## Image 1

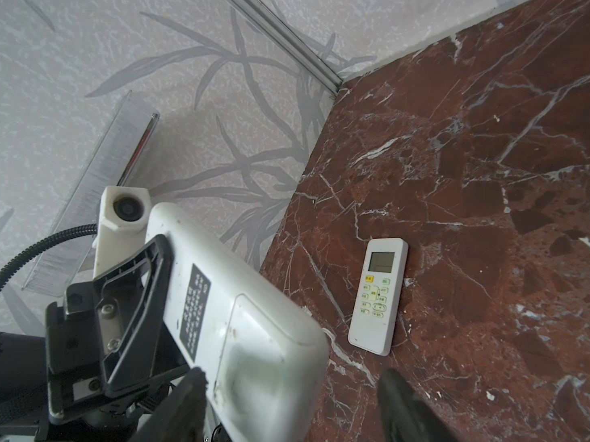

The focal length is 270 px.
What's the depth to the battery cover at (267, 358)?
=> 83 millimetres
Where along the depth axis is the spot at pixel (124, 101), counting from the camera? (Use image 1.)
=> 457 millimetres
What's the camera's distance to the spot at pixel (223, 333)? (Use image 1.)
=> 100 millimetres
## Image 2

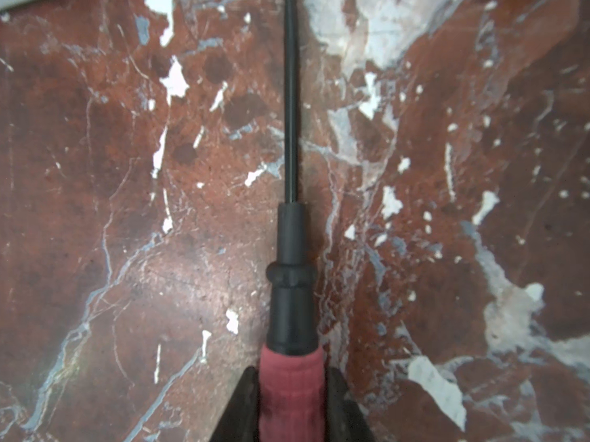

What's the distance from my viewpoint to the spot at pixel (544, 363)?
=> 88 millimetres
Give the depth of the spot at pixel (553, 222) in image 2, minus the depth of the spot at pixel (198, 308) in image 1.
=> -29 millimetres
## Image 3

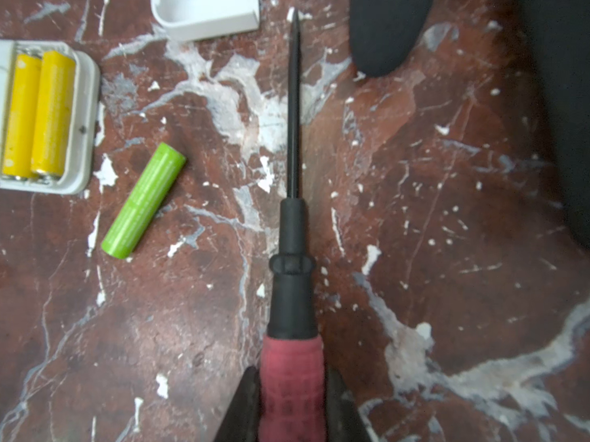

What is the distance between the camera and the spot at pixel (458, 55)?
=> 98 millimetres
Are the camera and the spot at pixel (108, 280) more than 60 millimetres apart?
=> yes
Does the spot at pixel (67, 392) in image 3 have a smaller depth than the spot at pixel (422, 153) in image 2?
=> no
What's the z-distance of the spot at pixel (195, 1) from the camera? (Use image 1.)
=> 575 millimetres
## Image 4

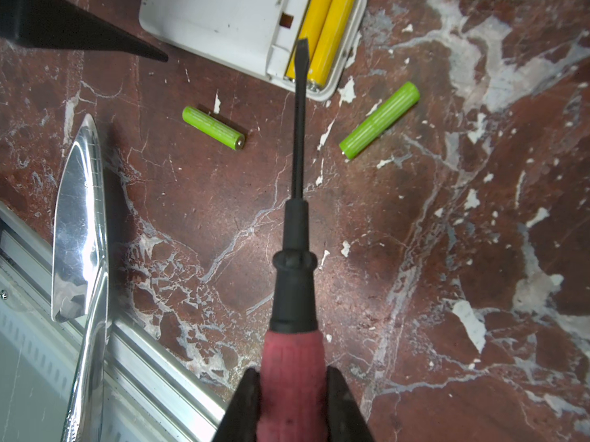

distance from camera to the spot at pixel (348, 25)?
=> 138 millimetres
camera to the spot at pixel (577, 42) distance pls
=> 119 millimetres
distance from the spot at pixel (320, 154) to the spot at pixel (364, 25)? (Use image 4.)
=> 65 millimetres
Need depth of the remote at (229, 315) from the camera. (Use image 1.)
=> 97 millimetres
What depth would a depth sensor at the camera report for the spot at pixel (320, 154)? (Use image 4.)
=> 160 millimetres
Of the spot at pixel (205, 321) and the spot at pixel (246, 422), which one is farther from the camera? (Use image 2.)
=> the spot at pixel (205, 321)
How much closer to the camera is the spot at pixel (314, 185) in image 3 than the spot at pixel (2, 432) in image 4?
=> 220 millimetres
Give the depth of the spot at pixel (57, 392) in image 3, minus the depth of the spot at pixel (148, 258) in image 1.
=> -32 millimetres
